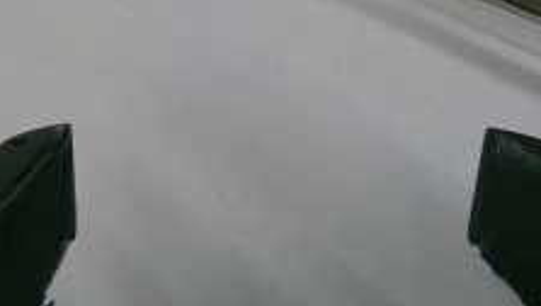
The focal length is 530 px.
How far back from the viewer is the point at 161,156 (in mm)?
146

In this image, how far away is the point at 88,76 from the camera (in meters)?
0.16

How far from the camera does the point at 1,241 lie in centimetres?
6.5

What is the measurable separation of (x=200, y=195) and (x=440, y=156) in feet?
0.21

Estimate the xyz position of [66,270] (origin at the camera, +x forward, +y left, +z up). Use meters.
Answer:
(0.127, 0.050, -0.029)

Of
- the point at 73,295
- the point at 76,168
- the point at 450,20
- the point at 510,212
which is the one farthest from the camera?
the point at 450,20

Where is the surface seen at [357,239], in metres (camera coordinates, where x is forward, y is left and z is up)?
(0.132, -0.021, -0.021)

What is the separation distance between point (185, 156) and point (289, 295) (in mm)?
47

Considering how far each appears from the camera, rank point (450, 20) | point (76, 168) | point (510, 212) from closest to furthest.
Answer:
1. point (510, 212)
2. point (76, 168)
3. point (450, 20)

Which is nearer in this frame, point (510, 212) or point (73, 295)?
point (510, 212)

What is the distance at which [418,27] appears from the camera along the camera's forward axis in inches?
6.91

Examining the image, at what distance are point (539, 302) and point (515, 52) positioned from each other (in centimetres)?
10.7

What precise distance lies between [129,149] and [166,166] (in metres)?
0.01

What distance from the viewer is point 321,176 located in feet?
0.47

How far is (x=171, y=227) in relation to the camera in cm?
13.3

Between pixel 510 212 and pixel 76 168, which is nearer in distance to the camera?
pixel 510 212

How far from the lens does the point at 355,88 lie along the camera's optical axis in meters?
0.16

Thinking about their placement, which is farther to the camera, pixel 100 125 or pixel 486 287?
pixel 100 125

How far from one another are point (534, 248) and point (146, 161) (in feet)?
0.32

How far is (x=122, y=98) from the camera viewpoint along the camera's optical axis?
158 mm

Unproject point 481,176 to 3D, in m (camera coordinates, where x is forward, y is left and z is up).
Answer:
(0.097, -0.037, -0.004)

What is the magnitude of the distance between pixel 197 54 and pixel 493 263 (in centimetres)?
10.9

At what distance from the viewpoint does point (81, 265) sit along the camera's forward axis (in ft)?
0.42
